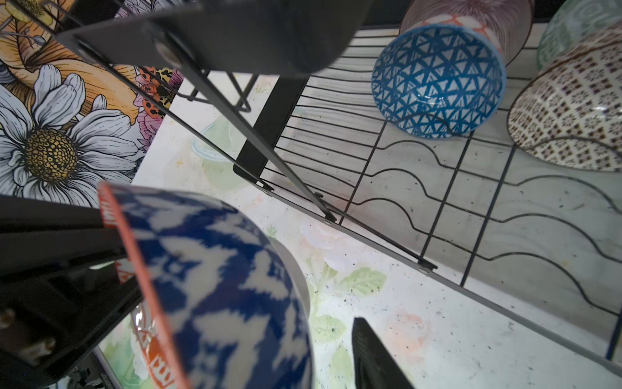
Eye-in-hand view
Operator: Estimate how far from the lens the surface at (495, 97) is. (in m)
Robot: ~0.186 m
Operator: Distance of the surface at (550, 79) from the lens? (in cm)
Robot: ~18.1 cm
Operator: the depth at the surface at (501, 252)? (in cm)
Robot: ~20.7 cm
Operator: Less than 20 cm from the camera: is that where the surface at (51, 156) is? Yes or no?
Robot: No
